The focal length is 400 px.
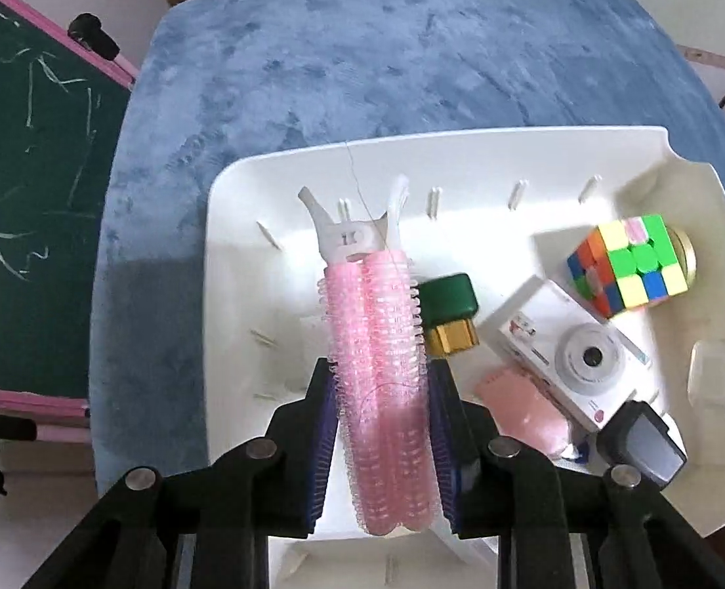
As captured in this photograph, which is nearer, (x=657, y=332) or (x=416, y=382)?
(x=416, y=382)

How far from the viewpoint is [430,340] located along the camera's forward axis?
225mm

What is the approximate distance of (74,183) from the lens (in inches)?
16.01

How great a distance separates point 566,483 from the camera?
0.222 ft

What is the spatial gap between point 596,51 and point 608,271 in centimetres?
28.6

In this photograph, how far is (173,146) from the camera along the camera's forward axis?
0.317 m

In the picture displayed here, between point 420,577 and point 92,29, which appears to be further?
point 92,29

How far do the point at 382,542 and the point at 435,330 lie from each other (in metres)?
0.136

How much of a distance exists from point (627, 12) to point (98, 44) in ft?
2.448

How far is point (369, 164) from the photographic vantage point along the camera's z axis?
21.1 centimetres

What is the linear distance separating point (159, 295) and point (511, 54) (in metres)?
0.376

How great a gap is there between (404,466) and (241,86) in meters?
0.353

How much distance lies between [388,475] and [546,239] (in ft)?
0.713

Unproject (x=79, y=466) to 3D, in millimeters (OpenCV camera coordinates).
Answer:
(-341, 212, 366)

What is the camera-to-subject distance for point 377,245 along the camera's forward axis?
0.113 m

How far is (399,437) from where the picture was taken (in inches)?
4.09

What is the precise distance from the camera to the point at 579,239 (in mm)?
259

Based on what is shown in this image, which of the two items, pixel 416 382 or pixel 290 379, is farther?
pixel 290 379

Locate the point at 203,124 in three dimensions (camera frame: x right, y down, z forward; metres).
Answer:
(-0.144, -0.150, 0.320)

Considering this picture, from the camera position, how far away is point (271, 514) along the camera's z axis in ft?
0.224

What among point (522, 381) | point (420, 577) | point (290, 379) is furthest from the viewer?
point (290, 379)

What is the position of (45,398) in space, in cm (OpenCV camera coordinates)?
(-34.3, 11.8, 32.7)

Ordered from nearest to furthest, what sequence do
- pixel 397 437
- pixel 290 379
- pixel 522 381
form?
pixel 397 437 → pixel 522 381 → pixel 290 379
